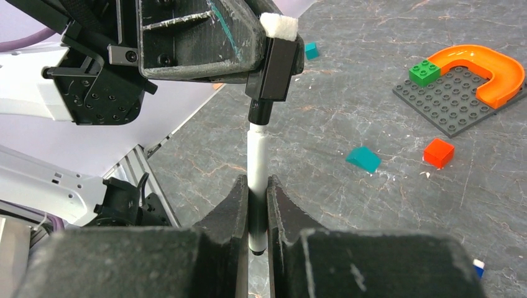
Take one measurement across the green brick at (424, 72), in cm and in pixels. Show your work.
True size ~ 3.5 cm
Edge pixels: (419, 64), (430, 83)
Size in pixels = sqrt((430 - 419)**2 + (83 - 64)**2) = 22 px
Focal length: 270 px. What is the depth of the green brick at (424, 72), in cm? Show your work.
Distance = focal length * true size / size in pixels = 270 * 3.5 / 22 = 43.0 cm
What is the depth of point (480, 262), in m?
0.28
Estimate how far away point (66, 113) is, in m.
0.25
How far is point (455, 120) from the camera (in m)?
0.37
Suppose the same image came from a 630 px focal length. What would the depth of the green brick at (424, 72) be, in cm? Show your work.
Distance = focal length * true size / size in pixels = 630 * 3.5 / 22 = 100.2 cm
